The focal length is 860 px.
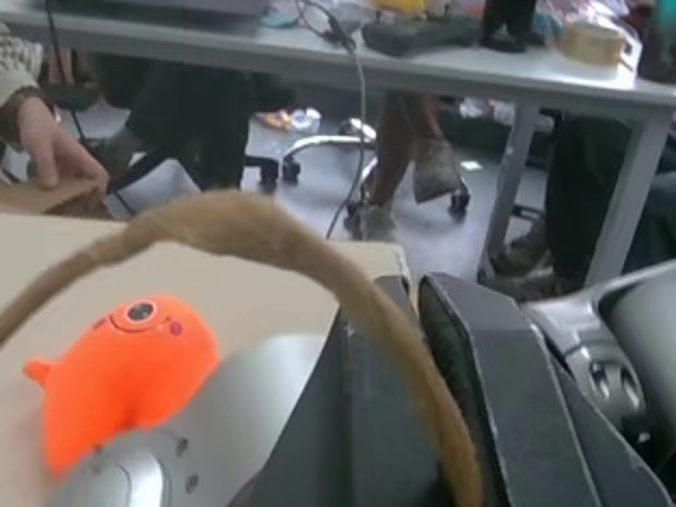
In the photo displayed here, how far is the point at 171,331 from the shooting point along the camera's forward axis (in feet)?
1.462

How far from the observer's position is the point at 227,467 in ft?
0.760

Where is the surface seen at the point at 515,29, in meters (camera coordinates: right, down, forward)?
(0.267, -0.343, 1.306)

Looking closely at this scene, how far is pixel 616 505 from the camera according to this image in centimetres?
6.5

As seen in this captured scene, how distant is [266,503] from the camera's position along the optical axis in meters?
0.067

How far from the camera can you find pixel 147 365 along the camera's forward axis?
42.9cm

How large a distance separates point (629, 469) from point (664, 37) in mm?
1249

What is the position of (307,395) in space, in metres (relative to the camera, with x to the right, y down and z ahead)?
(-0.003, 0.013, 0.075)

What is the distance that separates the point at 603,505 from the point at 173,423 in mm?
214

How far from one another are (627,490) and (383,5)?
141.2 centimetres

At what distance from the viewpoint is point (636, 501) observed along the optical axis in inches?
2.57

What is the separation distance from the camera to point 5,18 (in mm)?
1182

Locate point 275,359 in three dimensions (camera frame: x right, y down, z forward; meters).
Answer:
(-0.019, 0.031, 0.249)

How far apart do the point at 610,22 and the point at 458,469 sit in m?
1.437

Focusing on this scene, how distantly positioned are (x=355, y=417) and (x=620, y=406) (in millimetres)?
204

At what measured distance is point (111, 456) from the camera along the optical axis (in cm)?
26.9

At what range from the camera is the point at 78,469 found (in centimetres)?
27.5
